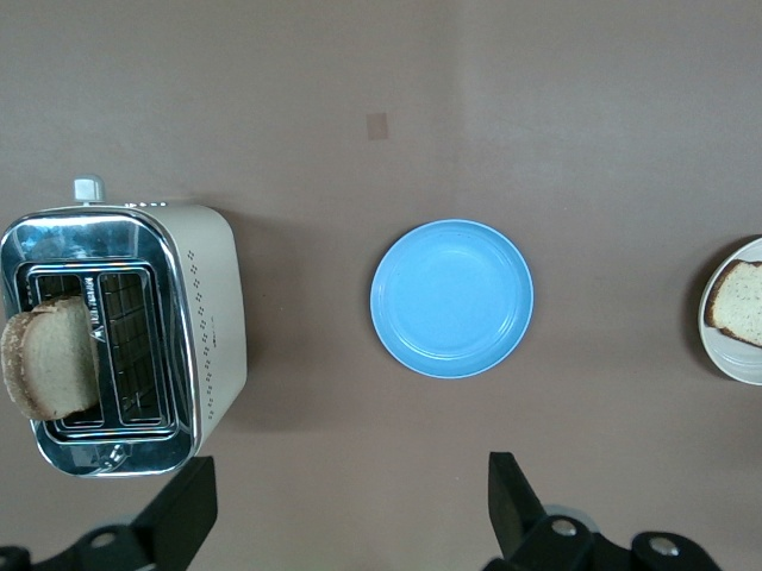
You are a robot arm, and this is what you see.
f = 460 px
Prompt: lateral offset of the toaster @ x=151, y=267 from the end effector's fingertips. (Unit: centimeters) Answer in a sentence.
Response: The left-right offset of the toaster @ x=151, y=267 with respect to the end effector is 18.5 centimeters left.

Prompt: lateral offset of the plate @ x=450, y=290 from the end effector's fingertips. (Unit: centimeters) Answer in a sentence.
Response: The left-right offset of the plate @ x=450, y=290 with respect to the end effector is 9.1 centimeters right.

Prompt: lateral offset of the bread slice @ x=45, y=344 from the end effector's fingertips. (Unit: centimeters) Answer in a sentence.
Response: The left-right offset of the bread slice @ x=45, y=344 with respect to the end effector is 26.6 centimeters left.

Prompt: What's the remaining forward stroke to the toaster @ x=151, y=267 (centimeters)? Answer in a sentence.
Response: For the fingertips to be even with the toaster @ x=151, y=267, the arm must advance 22.6 centimeters.

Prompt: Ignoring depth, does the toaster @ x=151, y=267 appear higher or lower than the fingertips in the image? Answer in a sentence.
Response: The toaster @ x=151, y=267 is higher in the image.

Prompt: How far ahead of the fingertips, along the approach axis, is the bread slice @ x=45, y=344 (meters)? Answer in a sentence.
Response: Along the gripper's pointing direction, the bread slice @ x=45, y=344 lies ahead of the fingertips by 0.208 meters.

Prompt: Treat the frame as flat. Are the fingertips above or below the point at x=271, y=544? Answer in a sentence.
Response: The fingertips appear above the point at x=271, y=544 in the frame.

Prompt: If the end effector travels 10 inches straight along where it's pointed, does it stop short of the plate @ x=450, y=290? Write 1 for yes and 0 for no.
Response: 1

